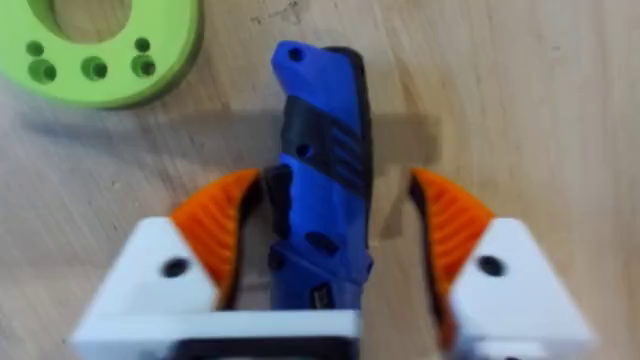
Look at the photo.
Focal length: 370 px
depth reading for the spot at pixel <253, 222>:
8 inches.
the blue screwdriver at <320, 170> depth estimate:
7 inches.
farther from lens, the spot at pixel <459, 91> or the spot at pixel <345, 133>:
The spot at pixel <459, 91>.
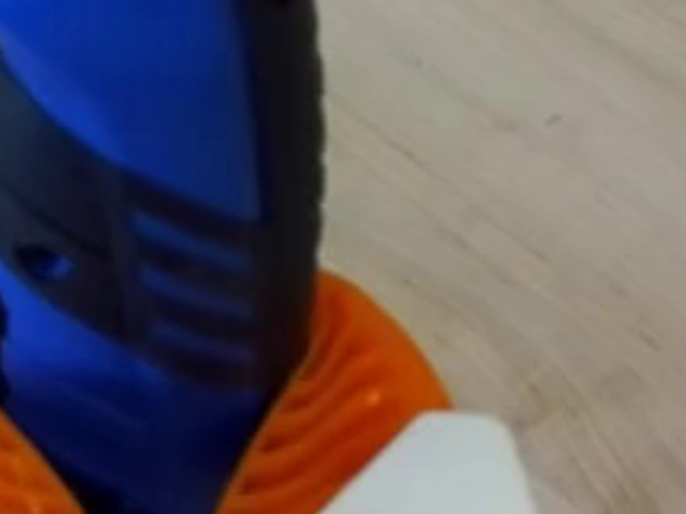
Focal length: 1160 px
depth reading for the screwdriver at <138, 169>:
5 inches.
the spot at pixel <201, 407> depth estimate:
6 inches.
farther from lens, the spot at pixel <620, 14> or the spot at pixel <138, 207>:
The spot at pixel <620, 14>.
